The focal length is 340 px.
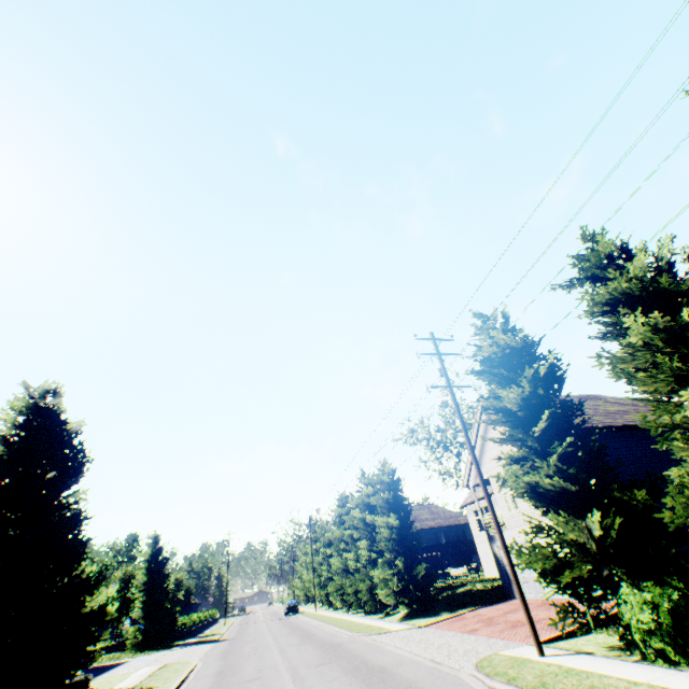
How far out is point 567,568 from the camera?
36.0ft

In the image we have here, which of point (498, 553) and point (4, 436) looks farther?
point (498, 553)

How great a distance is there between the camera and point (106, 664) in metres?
25.8

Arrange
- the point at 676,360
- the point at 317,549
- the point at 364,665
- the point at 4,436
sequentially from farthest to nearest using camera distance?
the point at 317,549, the point at 4,436, the point at 364,665, the point at 676,360

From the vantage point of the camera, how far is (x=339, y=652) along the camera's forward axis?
52.2 ft

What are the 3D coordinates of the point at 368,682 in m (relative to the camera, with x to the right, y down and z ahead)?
(0.75, 10.42, 10.64)

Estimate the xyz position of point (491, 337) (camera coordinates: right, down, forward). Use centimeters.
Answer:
(678, -32, 1590)

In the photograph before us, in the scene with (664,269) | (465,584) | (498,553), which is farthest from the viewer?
(465,584)

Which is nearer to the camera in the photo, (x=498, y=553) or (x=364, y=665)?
(x=364, y=665)

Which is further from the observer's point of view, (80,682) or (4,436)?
(4,436)

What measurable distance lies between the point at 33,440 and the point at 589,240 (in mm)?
26486

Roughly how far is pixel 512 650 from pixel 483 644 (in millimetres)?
2260

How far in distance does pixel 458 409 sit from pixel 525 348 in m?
3.67

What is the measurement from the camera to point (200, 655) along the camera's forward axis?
22594 millimetres

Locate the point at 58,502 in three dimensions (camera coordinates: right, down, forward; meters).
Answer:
(-15.26, 8.42, 18.39)

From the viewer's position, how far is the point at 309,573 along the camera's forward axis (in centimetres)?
5775

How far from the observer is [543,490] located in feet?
37.1

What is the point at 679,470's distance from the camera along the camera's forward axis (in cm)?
798

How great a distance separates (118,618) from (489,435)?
144 ft

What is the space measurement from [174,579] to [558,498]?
4507cm

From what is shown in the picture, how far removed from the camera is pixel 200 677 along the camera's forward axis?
15562mm

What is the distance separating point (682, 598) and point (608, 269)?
8.30 metres

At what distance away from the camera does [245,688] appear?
484 inches
